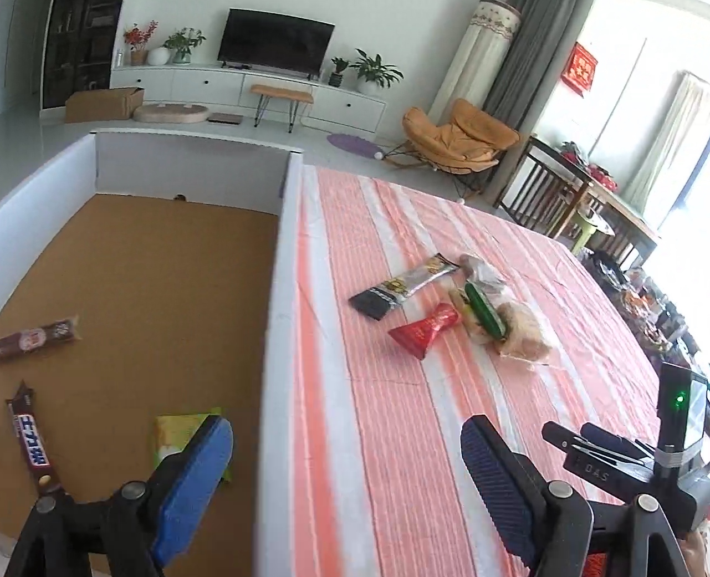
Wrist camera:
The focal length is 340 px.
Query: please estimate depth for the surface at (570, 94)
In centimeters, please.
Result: That's 200.4 centimeters.
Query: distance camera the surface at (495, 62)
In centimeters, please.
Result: Estimated at 224.6 centimeters.
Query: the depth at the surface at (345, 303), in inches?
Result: 14.9 inches.
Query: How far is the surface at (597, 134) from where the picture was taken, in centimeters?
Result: Depth: 226.4 centimeters.
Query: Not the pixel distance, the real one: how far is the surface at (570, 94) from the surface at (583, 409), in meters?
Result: They're about 2.777 meters apart.
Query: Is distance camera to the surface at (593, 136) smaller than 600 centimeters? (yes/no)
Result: yes
